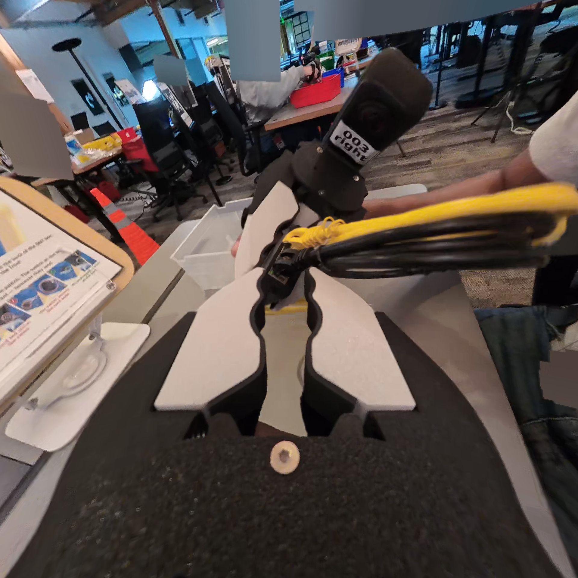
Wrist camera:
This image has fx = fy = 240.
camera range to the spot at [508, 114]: 2.32 m.
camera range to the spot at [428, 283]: 0.39 m.
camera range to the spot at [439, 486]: 0.05 m.
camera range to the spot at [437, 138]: 2.45 m.
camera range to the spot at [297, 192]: 0.20 m.
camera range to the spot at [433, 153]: 2.24 m.
